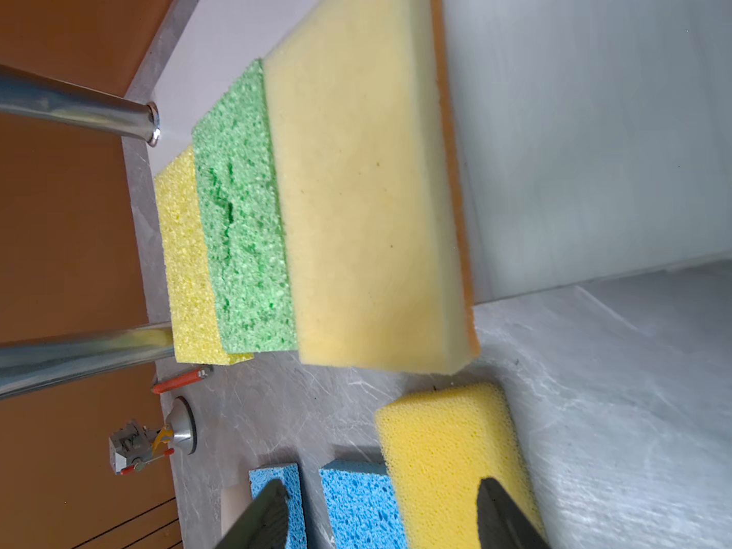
Question: Trimming the image upward from its lower edge, which of the green sponge seen at (233,146) or the yellow sponge seen at (185,253) is the first to be trimmed off?
Answer: the yellow sponge

Question: Sorting the pale tan sponge seen at (360,127) and the yellow sponge seen at (185,253) by pixel row counted from the top, largest first, which ends up first in the list: the pale tan sponge seen at (360,127) or the yellow sponge seen at (185,253)?
Answer: the yellow sponge

Question: If the yellow sponge seen at (185,253) were stacked directly on top of the pale tan sponge seen at (360,127), which way would the yellow sponge seen at (185,253) have to shift sideways in the image: left or right?
Answer: right

Question: Exchanging the green sponge seen at (233,146) with the pale tan sponge seen at (360,127), does the green sponge seen at (233,146) travel toward the image's right or left side?
Answer: right

